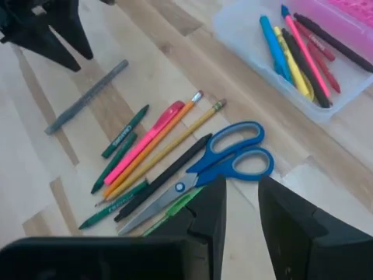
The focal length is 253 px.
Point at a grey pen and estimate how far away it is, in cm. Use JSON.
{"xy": [88, 96], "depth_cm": 36.2}
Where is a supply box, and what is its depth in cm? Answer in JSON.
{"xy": [311, 47], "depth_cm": 34.3}
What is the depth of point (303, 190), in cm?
27.0
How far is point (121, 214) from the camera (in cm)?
27.5
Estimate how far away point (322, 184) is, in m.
0.270
